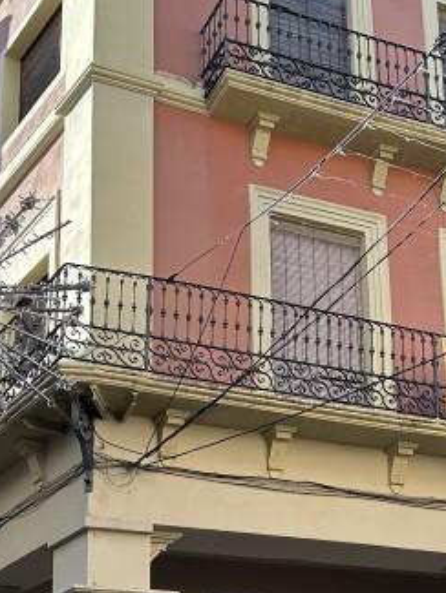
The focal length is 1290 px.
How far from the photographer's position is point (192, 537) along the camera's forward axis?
11.8 metres

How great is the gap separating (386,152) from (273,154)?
1323 millimetres

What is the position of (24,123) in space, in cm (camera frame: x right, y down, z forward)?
(-223, -193, 1506)

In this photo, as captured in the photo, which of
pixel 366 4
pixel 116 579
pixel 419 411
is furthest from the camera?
pixel 366 4

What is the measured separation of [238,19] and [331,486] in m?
5.21

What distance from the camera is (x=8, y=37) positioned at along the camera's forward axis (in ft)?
53.3

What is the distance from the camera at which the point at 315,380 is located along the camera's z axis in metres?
12.4

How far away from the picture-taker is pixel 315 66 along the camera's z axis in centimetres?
1398

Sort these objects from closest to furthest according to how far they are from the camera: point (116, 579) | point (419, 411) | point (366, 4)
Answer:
point (116, 579)
point (419, 411)
point (366, 4)

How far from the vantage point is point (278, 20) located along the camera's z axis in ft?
48.3

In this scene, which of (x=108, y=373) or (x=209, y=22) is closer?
(x=108, y=373)

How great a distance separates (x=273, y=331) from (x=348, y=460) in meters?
1.49

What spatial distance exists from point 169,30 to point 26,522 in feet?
17.5

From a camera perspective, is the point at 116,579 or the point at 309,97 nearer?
the point at 116,579

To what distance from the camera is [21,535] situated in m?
12.5

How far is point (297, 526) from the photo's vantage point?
39.4 feet

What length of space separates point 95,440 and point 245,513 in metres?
1.58

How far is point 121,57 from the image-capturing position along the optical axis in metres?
13.4

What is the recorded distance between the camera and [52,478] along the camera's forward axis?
12.1 meters

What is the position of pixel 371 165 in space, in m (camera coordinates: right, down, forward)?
(1.64, -1.43, 14.45)

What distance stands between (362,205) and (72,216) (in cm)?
328

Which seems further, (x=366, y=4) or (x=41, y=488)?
(x=366, y=4)

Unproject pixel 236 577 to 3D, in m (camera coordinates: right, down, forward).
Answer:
(0.15, 3.30, 14.94)
